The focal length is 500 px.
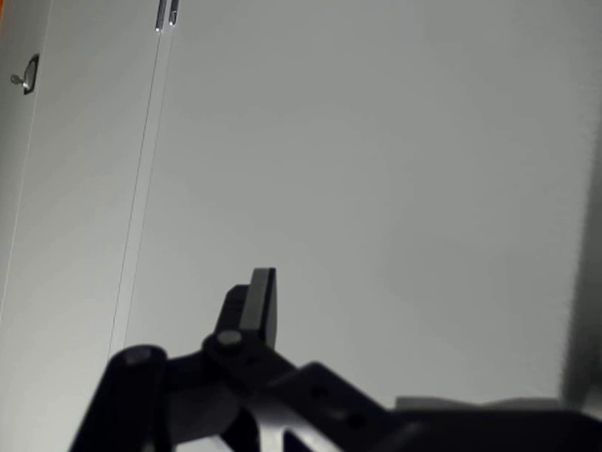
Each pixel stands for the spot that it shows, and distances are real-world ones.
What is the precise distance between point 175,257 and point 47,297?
493 millimetres

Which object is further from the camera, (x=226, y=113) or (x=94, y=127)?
(x=94, y=127)

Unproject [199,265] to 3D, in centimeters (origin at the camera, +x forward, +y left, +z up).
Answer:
(56.7, 11.3, -4.4)

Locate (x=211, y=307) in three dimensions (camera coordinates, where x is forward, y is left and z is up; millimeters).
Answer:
(535, 94, -86)

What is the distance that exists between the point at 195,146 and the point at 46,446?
0.610m

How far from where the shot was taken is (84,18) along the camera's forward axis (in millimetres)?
1004

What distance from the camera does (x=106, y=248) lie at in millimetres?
774

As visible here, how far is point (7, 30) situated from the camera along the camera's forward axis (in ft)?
5.348

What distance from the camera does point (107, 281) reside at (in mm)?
758

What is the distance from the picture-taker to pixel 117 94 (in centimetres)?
82.1

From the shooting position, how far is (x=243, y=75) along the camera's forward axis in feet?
1.773

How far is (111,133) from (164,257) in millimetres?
297

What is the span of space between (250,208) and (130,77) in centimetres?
41.5

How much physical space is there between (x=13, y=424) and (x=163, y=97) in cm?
76.9

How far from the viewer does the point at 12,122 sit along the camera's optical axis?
1.397 meters

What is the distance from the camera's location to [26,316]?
105.4 centimetres

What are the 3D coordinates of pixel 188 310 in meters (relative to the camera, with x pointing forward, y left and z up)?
(0.574, 0.127, -0.095)

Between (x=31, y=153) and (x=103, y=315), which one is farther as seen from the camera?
(x=31, y=153)

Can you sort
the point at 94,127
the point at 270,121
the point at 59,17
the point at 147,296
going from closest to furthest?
the point at 270,121
the point at 147,296
the point at 94,127
the point at 59,17

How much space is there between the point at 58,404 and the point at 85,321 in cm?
16.1

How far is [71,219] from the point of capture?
0.917m

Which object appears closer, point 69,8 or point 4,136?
point 69,8

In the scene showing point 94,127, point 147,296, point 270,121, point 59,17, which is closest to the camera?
point 270,121
